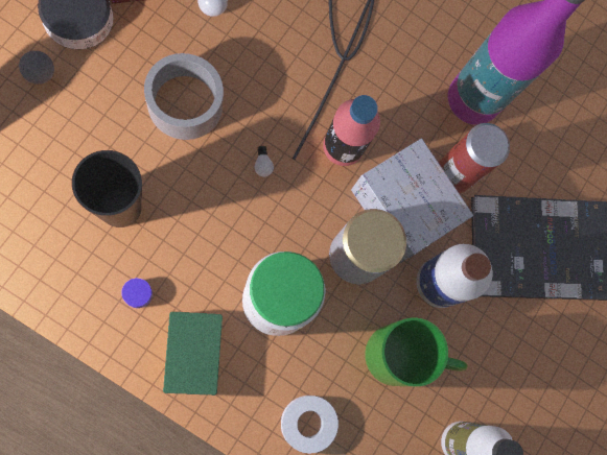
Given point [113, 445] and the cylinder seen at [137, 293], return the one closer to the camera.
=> Should be the cylinder seen at [137, 293].
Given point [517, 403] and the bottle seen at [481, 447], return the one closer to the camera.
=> Should be the bottle seen at [481, 447].
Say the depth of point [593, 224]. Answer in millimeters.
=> Roughly 968 millimeters.
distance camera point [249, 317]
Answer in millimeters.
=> Close to 871 millimeters.
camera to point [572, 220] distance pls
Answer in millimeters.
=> Its depth is about 965 millimeters.
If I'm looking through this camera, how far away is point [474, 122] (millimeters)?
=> Roughly 983 millimeters.
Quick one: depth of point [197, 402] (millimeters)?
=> About 874 millimeters from the camera.
